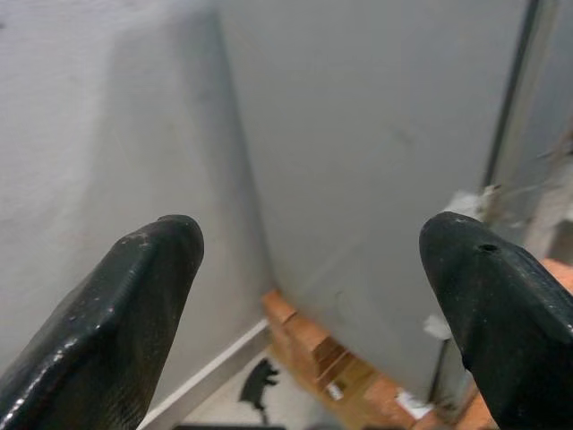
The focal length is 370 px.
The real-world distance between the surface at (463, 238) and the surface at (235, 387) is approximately 963 millimeters.
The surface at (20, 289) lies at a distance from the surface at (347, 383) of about 698 millimeters.
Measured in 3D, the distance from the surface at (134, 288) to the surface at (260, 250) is 798 millimeters.
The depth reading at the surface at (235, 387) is 927 millimeters.
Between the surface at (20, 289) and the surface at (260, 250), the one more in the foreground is the surface at (20, 289).
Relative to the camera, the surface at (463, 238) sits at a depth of 85 millimeters.
